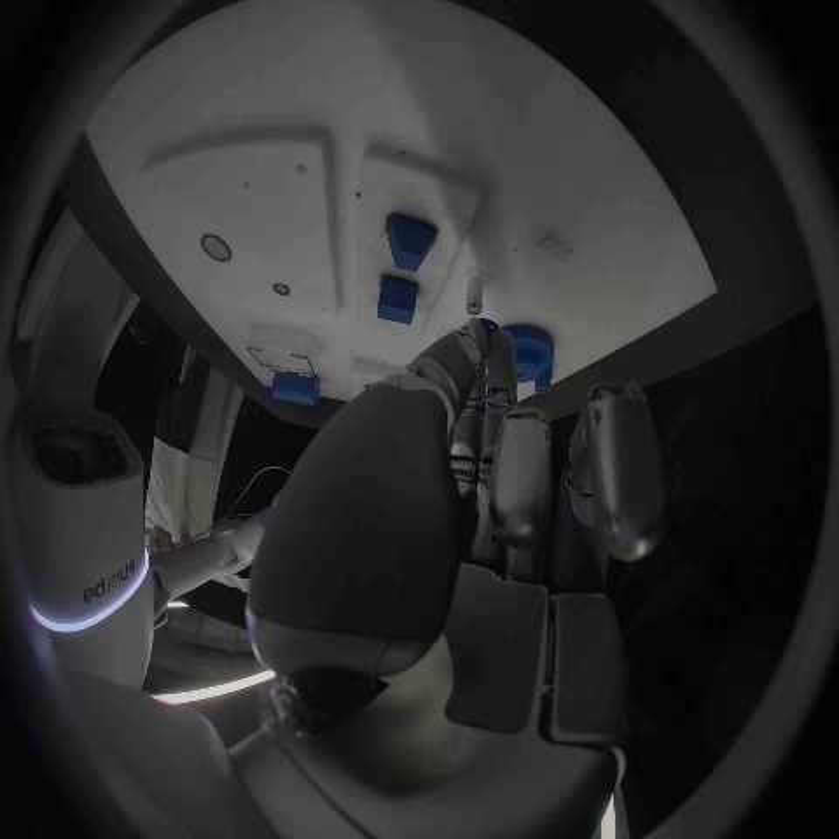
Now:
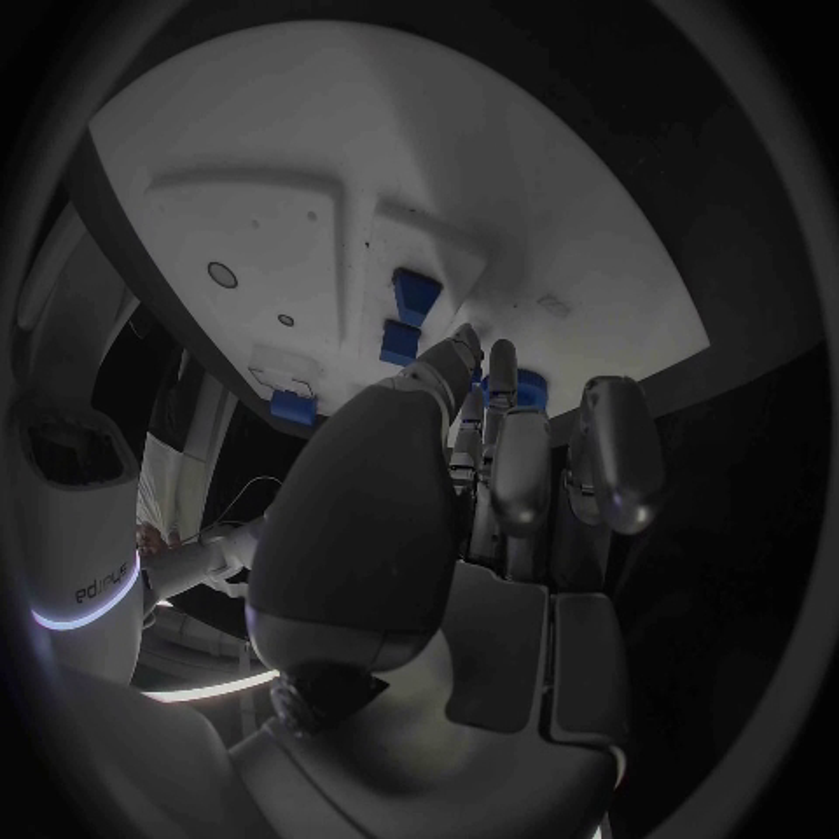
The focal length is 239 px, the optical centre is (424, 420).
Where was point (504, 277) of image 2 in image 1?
[501, 218]
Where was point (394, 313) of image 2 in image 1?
[389, 265]
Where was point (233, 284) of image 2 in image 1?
[227, 256]
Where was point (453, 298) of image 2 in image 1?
[450, 242]
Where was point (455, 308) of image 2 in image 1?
[452, 254]
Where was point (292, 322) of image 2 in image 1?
[288, 290]
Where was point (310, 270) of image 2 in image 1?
[302, 228]
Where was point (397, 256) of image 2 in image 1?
[389, 200]
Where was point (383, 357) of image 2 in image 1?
[381, 315]
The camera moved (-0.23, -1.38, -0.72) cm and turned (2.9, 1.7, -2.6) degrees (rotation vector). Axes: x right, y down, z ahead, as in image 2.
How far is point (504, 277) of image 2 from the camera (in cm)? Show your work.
Match in image 1: (501, 218)
Lens distortion: too large to triangulate
Depth by eye ≈ 11.0 cm
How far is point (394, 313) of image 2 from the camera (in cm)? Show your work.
Match in image 1: (389, 265)
Lens distortion: too large to triangulate
Depth by eye ≈ 13.4 cm
